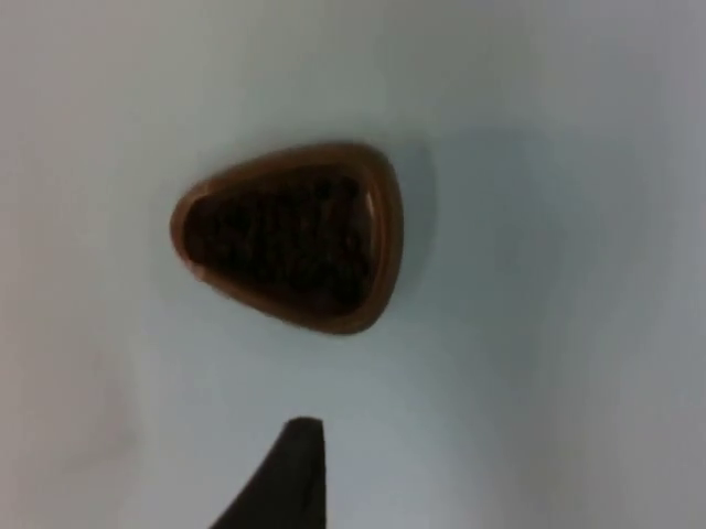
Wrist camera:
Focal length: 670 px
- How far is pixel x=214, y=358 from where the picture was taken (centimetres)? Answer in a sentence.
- Pixel x=214, y=358 has a depth from the camera of 29.8 cm.
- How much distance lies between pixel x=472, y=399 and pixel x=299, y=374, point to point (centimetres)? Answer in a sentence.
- The distance separating pixel x=472, y=399 and pixel x=299, y=374 is roughly 7.5 cm.
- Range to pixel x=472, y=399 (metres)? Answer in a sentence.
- The camera sees pixel x=472, y=399 at a depth of 0.287 m.
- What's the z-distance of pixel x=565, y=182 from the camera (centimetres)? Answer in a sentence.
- The camera sees pixel x=565, y=182 at a depth of 27.8 cm.
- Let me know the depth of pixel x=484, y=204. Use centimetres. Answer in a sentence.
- The depth of pixel x=484, y=204 is 28.2 cm.
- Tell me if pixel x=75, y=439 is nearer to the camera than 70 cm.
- Yes
